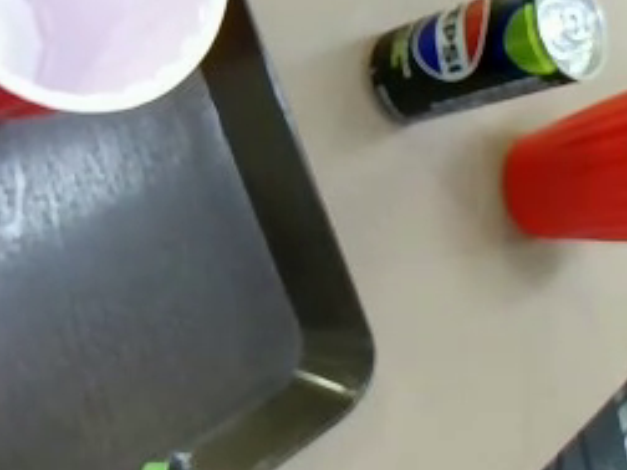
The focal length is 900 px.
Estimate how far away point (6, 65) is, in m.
0.327
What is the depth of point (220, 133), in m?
0.411
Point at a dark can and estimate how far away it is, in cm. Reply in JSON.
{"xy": [533, 33], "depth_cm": 38.9}
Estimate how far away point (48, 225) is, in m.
0.344
